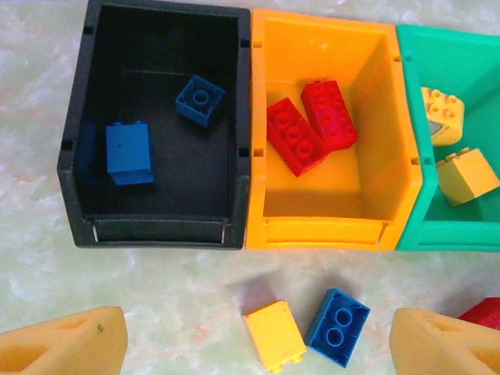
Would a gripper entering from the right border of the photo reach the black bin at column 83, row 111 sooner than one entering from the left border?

No.

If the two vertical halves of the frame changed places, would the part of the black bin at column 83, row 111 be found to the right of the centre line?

Yes.

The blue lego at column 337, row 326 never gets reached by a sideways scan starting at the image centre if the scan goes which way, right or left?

Left.

